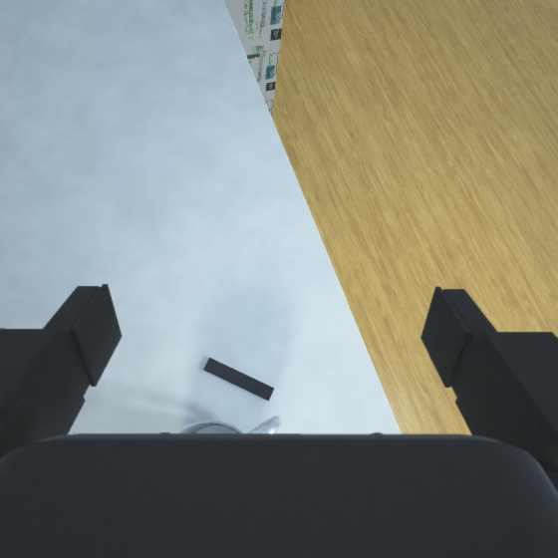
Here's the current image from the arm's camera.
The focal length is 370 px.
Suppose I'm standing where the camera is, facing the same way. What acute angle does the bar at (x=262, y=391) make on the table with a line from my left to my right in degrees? 24 deg
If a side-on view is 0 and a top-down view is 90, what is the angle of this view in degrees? 70 deg
